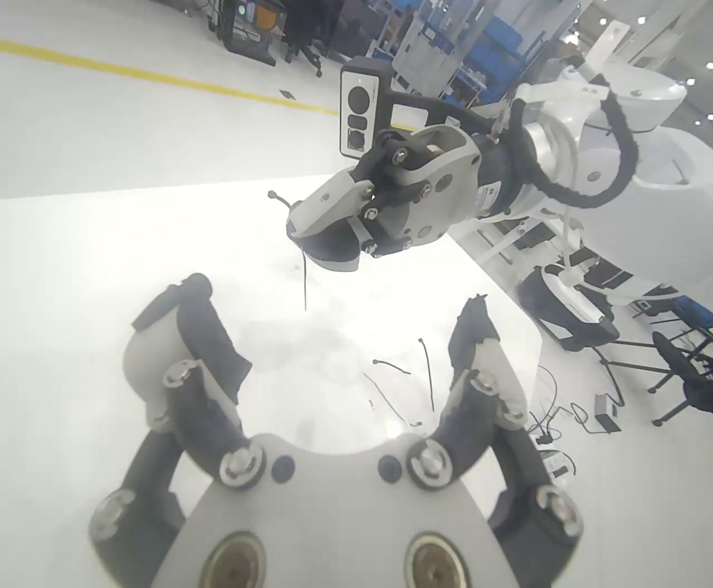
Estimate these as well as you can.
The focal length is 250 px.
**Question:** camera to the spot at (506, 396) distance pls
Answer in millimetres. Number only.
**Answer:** 80

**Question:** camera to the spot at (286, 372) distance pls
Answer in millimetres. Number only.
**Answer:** 274

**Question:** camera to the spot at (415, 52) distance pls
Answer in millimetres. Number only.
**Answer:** 4225

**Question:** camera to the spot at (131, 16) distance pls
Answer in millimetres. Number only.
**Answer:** 1766

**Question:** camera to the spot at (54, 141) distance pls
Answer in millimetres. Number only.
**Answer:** 1021

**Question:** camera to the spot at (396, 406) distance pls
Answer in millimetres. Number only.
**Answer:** 313

